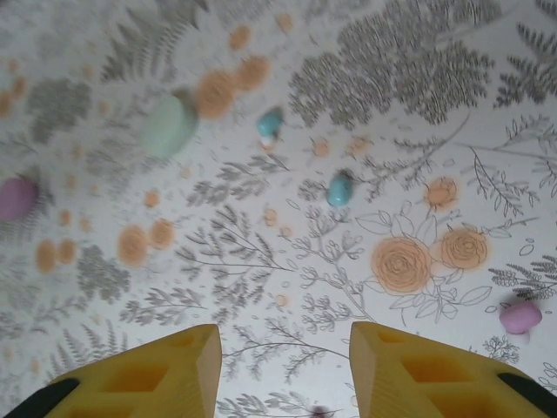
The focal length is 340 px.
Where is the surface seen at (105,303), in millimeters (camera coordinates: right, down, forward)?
(-186, 100, 357)

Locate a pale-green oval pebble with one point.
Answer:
[170,124]

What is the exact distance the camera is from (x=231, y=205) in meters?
0.298

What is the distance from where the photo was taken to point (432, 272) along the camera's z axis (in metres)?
0.226

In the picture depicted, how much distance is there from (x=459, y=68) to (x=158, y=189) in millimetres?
276

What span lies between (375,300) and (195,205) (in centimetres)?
17.8

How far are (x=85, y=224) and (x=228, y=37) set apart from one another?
25.5cm

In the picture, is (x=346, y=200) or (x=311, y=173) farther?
(x=311, y=173)

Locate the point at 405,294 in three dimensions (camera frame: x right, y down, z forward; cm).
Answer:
(8.5, 5.9, 23.3)

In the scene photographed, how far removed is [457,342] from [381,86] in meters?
0.184

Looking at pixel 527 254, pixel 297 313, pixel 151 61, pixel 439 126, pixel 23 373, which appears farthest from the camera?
pixel 23 373

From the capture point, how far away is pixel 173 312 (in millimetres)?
318

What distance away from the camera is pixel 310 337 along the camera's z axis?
259mm

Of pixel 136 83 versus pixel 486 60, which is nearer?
pixel 486 60

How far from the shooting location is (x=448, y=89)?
23.0 centimetres

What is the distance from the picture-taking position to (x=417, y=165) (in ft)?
0.772

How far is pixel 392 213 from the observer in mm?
240

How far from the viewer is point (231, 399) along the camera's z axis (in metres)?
0.285
